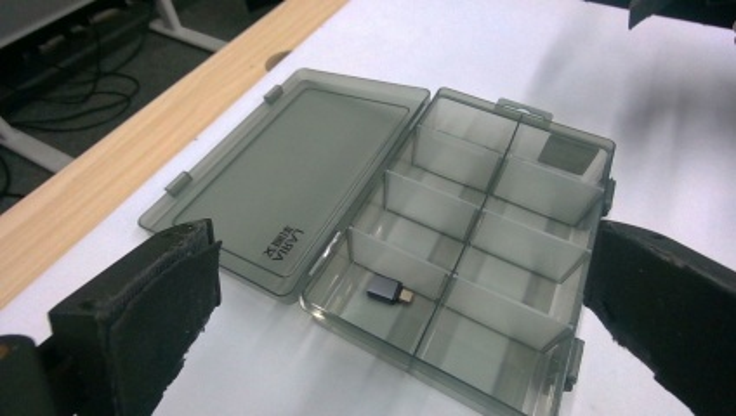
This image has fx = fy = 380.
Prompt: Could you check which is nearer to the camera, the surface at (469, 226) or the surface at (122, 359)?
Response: The surface at (122, 359) is closer to the camera.

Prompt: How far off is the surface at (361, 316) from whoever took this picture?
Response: Estimated at 23.0 cm.

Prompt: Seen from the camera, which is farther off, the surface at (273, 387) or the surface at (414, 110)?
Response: The surface at (414, 110) is further away.

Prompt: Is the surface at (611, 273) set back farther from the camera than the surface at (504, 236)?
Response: No.

